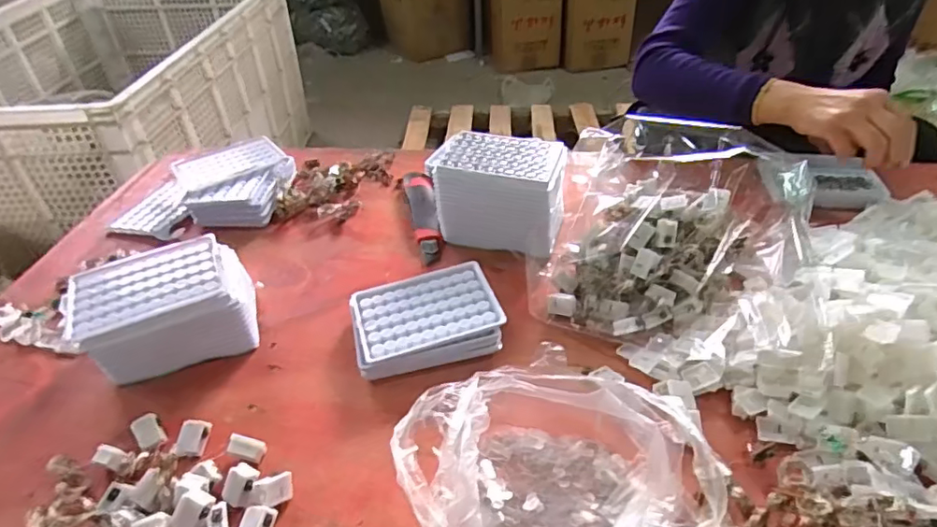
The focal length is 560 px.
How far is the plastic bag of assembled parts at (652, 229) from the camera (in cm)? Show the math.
Edge pixels: (526, 261), (805, 259)
Actual size ≈ 26.3 cm
Apparent size = √((805 − 526)² + (261 − 259)²) = 279 px
Distance from the camera = focal length × actual size ÷ apparent size = 560 × 26.3 ÷ 279 = 52.8 cm
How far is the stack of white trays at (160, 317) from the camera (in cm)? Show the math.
Edge pixels: (64, 337), (254, 284)
Actual size ≈ 18.7 cm
Apparent size = √((254 − 64)² + (337 − 284)²) = 197 px
Distance from the camera = focal length × actual size ÷ apparent size = 560 × 18.7 ÷ 197 = 53.2 cm
